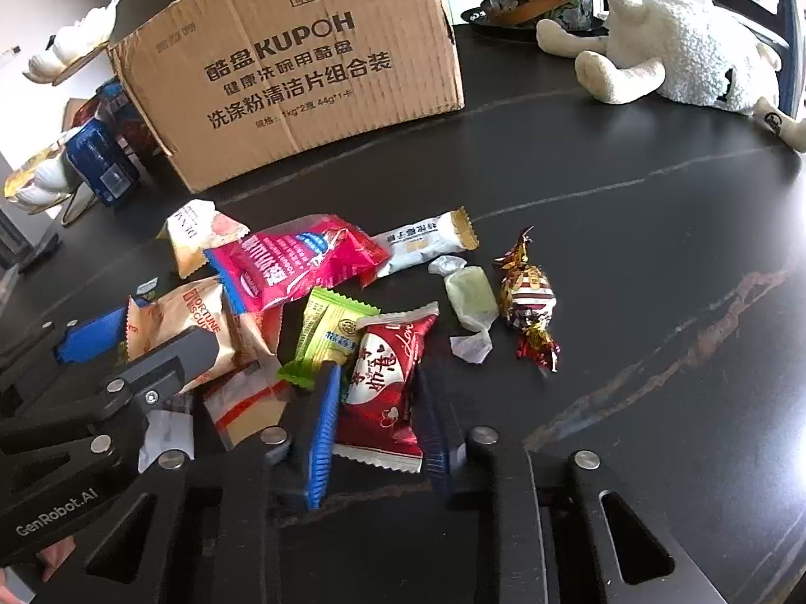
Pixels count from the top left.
Would 'it's to the left of the gold-striped foil candy @ (530, 298)' be a correct hint for locating the pink packet @ (300, 267) in this photo?
Options: no | yes
-> yes
Would shifting the pale green candy @ (471, 298) a little to the left in the picture bring it closer to the yellow-green packet @ (331, 334) there?
Options: no | yes
-> yes
Pushing it toward the image centre, which direction does the gold-striped foil candy @ (530, 298) go: left or right?
Options: left | right
-> left
If a scanner swept across the photo starting from its left edge, which would it reach first, the yellow-green packet @ (331, 334) or the pale green candy @ (471, 298)?
Options: the pale green candy | the yellow-green packet
-> the yellow-green packet
